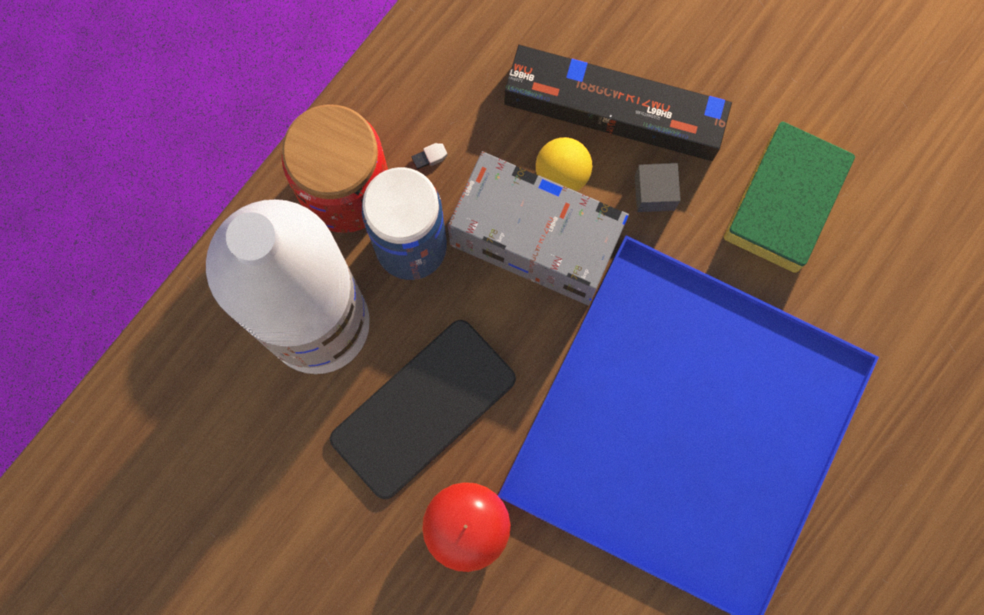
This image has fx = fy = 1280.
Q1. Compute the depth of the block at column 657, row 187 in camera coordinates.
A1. 1070 mm

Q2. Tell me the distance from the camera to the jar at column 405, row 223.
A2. 950 mm

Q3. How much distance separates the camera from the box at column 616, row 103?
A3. 1078 mm

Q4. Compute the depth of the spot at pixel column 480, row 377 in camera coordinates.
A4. 1065 mm

